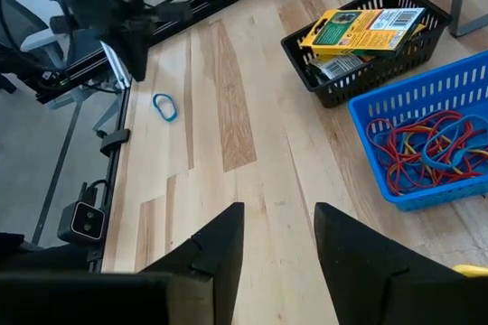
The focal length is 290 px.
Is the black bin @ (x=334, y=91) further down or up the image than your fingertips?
Up

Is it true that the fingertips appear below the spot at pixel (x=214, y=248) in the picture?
No

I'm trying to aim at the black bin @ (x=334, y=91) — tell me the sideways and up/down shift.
Right 3.2 in, up 0.7 in

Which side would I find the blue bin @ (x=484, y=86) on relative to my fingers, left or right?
Right

